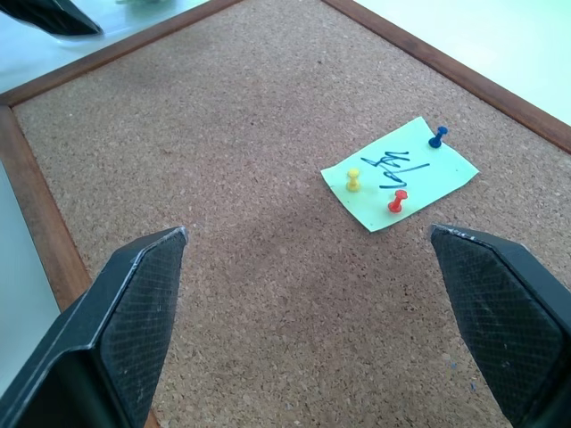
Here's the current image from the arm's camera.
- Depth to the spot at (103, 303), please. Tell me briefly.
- 0.062 m, roughly.
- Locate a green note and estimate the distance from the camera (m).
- (400, 173), 0.209 m
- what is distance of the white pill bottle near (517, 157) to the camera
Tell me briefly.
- I don't see any white pill bottle in this image.
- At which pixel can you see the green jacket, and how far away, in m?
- I don't see the green jacket anywhere in the frame.
